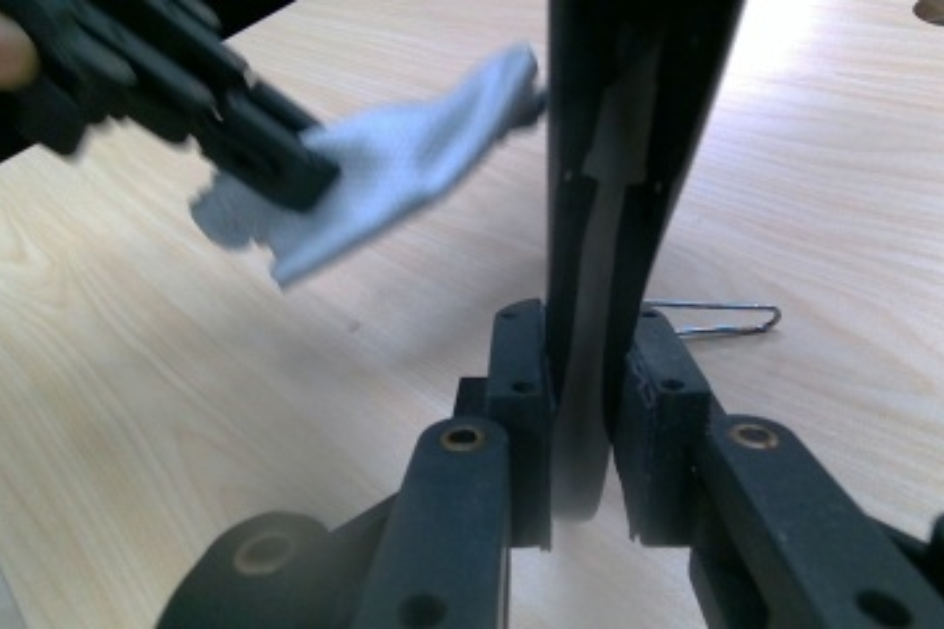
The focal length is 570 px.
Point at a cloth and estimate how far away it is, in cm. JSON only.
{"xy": [410, 148], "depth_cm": 18.8}
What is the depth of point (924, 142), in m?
0.264
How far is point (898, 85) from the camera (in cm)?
29.5
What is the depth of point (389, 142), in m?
0.189
